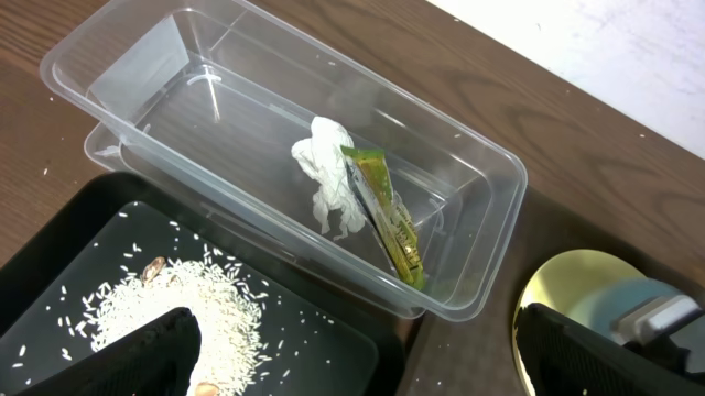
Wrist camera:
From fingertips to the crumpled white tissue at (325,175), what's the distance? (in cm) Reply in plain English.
Straight-line range from the fingertips to the crumpled white tissue at (325,175): 22.0 centimetres.
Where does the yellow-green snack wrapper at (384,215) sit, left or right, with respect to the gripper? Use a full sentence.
Relative to my fingers, the yellow-green snack wrapper at (384,215) is on my right.
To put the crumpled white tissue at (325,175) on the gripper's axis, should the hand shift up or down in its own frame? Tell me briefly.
It's down.
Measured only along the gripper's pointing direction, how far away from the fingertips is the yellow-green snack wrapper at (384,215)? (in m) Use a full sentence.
Along the tool axis, the yellow-green snack wrapper at (384,215) sits beyond the tool tip by 0.191 metres.
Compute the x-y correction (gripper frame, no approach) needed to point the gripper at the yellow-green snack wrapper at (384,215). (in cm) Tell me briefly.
You'd move 2.5 centimetres right and 7.1 centimetres down.
